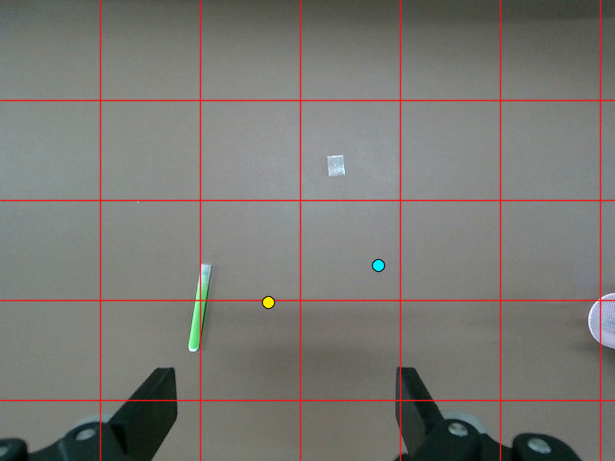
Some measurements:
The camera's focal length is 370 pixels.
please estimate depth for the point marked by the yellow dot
557 mm.

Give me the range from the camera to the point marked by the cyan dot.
551 mm.

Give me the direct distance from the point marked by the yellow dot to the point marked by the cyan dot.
172 mm.

